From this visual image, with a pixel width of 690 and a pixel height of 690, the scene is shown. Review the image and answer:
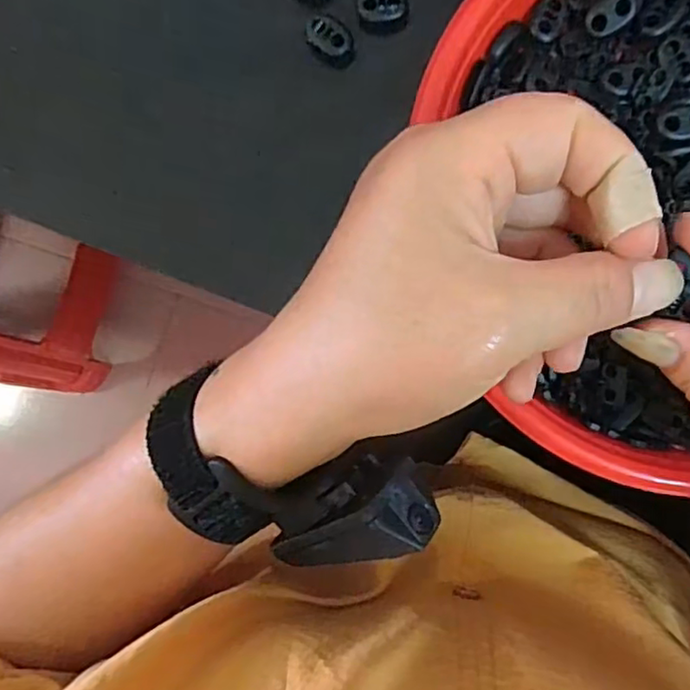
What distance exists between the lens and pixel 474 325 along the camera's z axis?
0.535 feet

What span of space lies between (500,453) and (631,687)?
0.473 ft

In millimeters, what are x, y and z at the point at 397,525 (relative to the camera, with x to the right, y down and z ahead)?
(19, 63, 217)

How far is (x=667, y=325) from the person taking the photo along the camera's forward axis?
0.616 ft

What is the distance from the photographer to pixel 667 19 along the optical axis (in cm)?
27.1

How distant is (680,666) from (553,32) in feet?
0.886

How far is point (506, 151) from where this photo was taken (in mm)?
168

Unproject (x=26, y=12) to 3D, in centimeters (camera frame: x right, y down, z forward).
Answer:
(-14.0, -14.6, 31.0)

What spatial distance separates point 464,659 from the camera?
22.5cm

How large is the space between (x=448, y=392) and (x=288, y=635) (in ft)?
0.412

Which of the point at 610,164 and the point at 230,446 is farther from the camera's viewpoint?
the point at 230,446

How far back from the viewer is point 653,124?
0.852ft

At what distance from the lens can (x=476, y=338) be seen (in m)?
0.164

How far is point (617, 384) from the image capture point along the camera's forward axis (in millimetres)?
256

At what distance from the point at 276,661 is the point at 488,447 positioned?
0.176 metres

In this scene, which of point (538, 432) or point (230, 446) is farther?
point (538, 432)

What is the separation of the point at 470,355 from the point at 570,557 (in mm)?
176

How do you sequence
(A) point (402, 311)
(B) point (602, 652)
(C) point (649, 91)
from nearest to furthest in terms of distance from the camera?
(A) point (402, 311), (B) point (602, 652), (C) point (649, 91)

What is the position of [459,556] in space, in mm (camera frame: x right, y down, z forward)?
(55, 102, 294)

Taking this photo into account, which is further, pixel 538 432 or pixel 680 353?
pixel 538 432

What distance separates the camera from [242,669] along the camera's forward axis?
21.8 cm

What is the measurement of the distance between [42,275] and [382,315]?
1084 mm

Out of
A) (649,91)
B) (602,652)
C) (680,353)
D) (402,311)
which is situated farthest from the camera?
(649,91)
